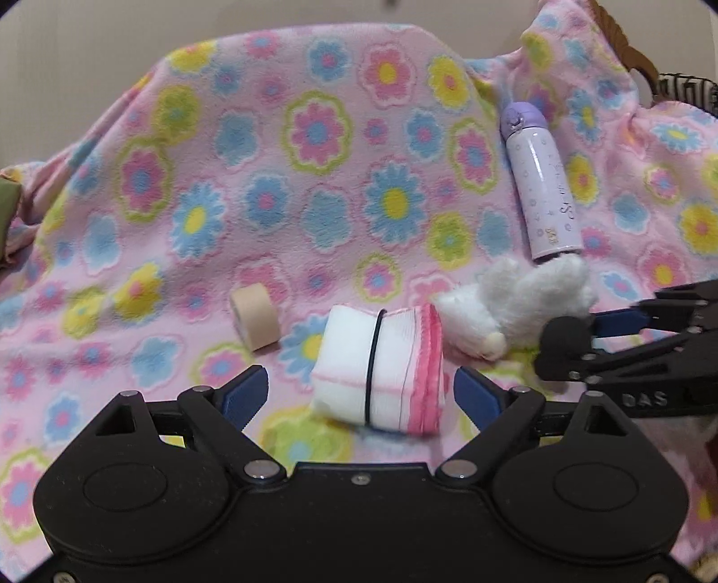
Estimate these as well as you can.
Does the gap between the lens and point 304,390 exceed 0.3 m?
No.

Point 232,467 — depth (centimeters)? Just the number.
5.8

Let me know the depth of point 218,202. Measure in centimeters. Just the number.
27.9

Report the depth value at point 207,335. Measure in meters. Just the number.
0.258

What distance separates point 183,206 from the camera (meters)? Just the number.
0.278

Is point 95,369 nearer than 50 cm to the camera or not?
Yes.

